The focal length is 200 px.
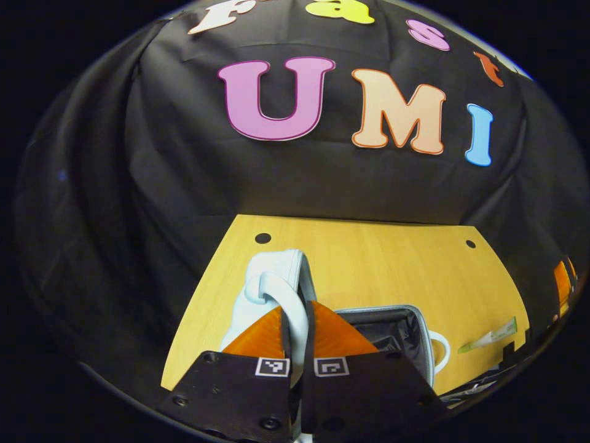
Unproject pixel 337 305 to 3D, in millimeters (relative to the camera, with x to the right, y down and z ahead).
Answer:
(101, 231, 429)

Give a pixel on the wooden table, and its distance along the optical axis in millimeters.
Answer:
(375, 264), 535 millimeters

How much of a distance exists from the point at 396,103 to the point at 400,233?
513mm

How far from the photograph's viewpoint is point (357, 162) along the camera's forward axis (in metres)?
0.563

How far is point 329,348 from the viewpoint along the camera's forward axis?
0.079 meters

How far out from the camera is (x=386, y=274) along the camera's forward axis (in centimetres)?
50.4

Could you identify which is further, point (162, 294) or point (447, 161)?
point (162, 294)

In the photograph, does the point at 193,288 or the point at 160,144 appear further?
the point at 193,288

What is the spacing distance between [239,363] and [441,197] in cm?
82.3

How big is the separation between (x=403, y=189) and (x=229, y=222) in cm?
66.8

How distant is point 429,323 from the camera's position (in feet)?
1.150

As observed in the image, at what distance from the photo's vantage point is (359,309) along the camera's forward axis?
336 millimetres

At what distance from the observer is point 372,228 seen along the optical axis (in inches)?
26.63

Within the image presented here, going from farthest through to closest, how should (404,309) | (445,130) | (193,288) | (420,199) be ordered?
(193,288)
(420,199)
(445,130)
(404,309)

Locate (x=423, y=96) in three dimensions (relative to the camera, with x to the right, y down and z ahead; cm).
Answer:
(39.0, -44.3, 39.0)

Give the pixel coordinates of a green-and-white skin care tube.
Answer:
[488, 337]

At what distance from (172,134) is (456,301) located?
1079 mm

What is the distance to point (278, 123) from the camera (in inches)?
19.44

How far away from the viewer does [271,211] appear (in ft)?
2.346
